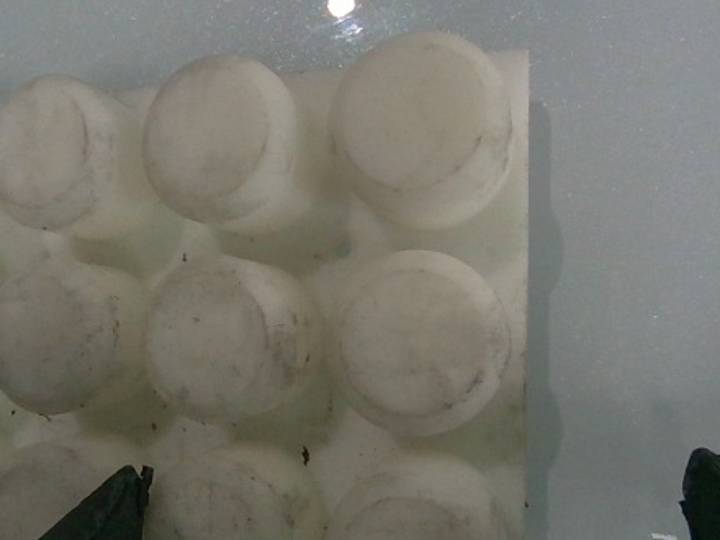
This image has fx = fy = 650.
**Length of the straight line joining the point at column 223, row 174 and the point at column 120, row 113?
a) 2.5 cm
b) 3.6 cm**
a) 2.5 cm

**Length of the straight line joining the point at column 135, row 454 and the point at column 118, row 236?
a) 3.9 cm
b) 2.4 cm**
a) 3.9 cm

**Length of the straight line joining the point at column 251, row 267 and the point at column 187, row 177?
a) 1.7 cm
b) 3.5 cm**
a) 1.7 cm

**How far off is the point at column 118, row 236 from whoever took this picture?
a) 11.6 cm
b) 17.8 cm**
a) 11.6 cm

